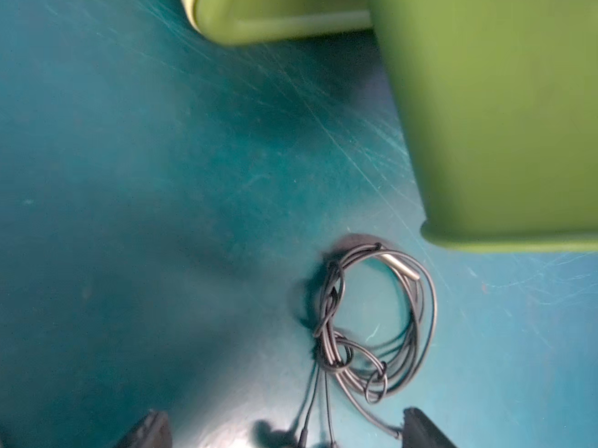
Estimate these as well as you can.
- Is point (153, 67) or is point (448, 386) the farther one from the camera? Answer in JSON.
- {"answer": "point (448, 386)"}
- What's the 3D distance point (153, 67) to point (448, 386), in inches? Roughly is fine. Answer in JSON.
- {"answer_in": 9}
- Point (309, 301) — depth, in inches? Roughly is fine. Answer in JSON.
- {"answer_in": 6}
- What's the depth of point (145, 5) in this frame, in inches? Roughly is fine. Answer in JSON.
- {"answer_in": 5}
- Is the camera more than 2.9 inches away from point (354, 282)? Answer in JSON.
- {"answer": true}
